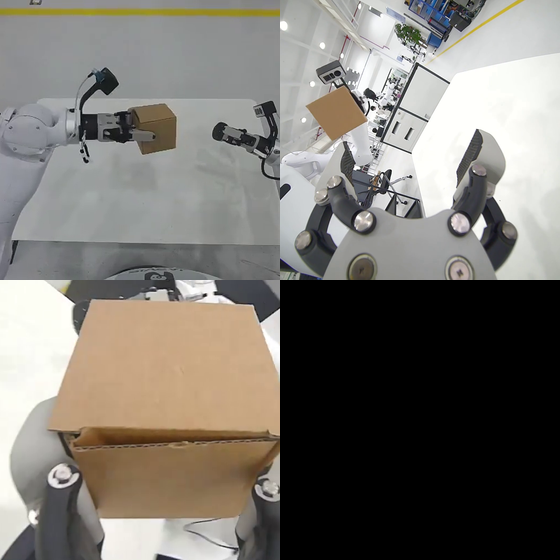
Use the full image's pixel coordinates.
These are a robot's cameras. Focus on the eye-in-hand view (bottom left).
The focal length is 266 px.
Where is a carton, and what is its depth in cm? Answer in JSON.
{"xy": [172, 402], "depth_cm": 9.5}
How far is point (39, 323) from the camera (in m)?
0.554
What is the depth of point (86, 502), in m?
0.092
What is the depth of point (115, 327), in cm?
12.0
